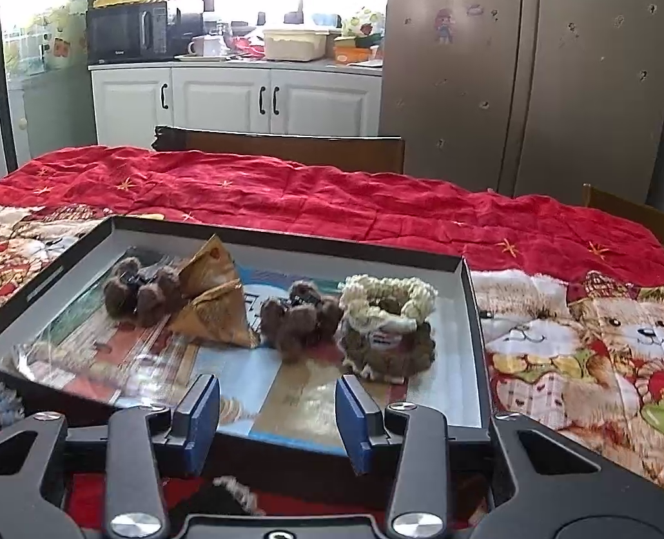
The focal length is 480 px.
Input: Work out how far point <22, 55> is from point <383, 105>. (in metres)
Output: 1.566 m.
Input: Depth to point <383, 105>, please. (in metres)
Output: 1.374 m.
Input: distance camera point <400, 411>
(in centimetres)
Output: 9.6 cm.
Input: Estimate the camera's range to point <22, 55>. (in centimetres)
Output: 161.9 cm.
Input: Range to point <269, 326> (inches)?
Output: 12.5 in.
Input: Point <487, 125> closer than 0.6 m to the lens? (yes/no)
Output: No.
